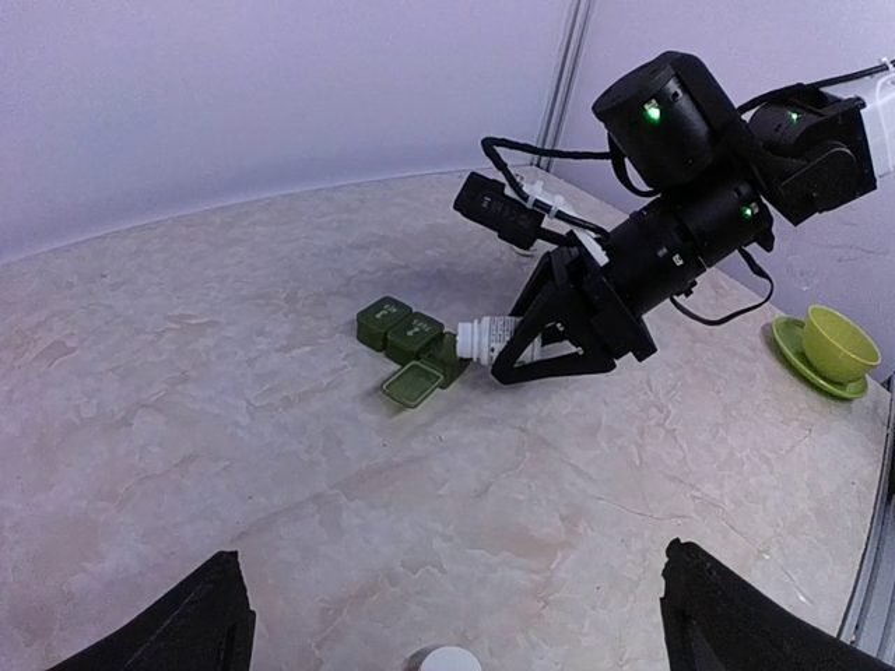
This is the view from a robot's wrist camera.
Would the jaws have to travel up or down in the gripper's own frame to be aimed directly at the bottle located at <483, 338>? down
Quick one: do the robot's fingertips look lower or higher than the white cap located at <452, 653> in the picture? higher
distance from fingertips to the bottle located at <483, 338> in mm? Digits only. 243
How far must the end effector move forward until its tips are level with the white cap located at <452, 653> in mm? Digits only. 49
